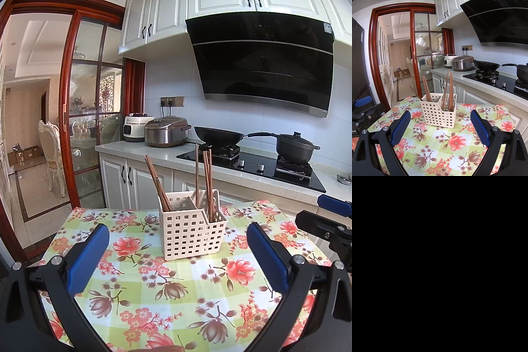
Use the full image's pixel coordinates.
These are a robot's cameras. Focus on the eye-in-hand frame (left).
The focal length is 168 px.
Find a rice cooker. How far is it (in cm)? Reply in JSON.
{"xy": [166, 132], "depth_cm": 111.7}
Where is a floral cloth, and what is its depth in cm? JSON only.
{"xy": [152, 298], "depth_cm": 26.6}
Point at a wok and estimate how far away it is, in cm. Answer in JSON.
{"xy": [219, 136], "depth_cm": 86.2}
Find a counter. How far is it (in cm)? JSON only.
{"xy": [260, 184], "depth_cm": 62.4}
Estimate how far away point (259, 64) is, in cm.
73.4
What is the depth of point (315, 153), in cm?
88.2
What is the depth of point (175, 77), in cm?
131.1
